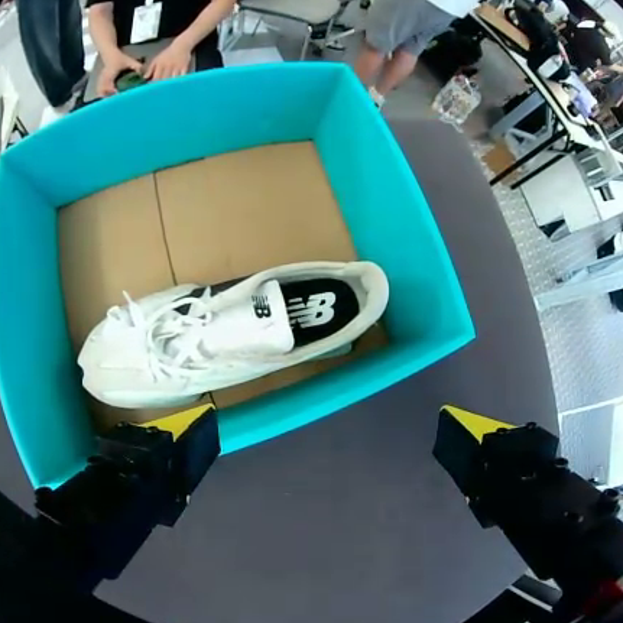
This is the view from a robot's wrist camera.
Query: If a printed copy of the photo were rotated by 180 degrees twice, where would the shoe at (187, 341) be, left or right?
[A] left
[B] right
Result: A
Query: If the shoe were slid straight up to the top edge of the photo, would it still be in the right half?
[A] yes
[B] no
Result: B
Query: Poking the box at (178, 122) so it moves toward the image's vertical centre line: left or right side?
[A] right
[B] left
Result: B
